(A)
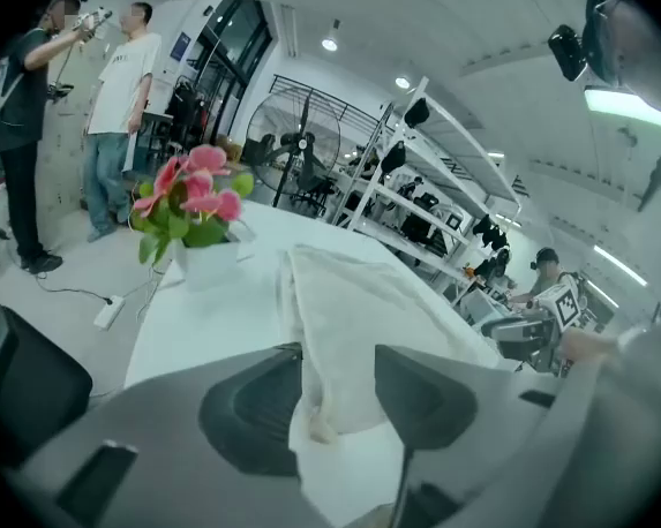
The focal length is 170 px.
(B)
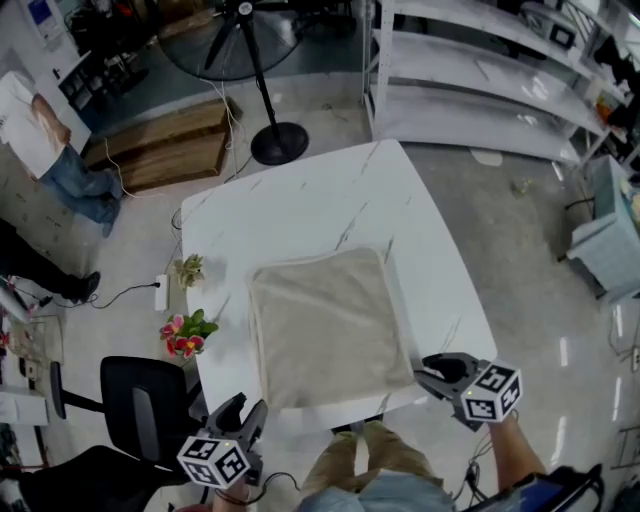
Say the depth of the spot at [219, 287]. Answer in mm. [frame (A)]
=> 208mm
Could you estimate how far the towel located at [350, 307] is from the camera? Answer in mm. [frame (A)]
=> 290mm
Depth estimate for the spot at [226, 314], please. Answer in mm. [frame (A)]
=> 182mm
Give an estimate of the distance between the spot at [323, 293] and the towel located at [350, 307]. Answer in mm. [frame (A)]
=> 51mm
